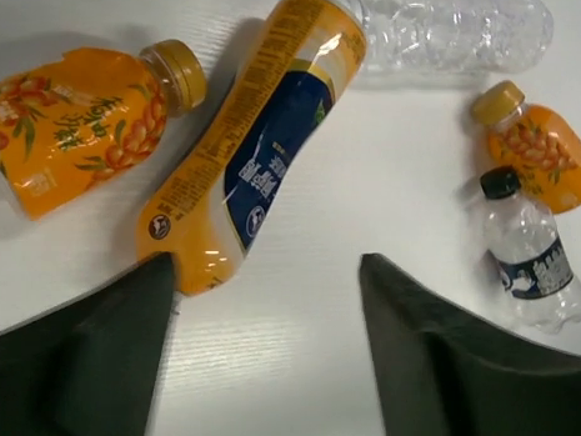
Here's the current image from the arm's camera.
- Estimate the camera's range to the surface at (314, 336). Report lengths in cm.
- 35.8 centimeters
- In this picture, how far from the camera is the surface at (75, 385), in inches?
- 3.3 inches
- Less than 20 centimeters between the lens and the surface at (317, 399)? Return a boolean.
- False
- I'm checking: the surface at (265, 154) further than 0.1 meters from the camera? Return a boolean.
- True
